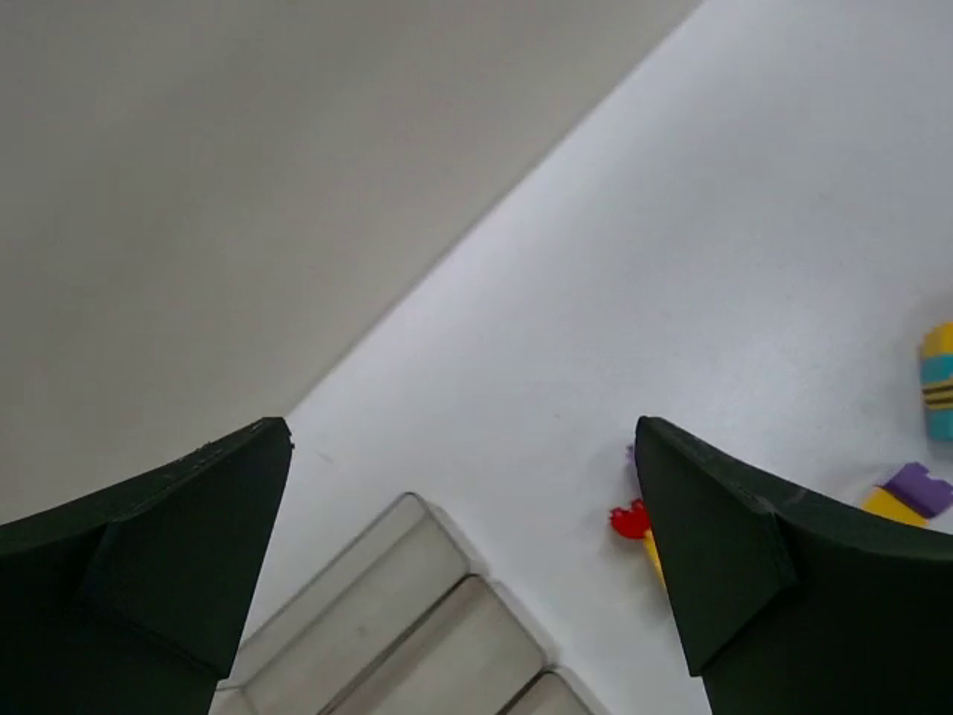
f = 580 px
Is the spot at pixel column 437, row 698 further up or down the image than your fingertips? down
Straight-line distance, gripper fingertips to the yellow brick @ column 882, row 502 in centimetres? 35.3
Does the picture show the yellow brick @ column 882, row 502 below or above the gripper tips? below
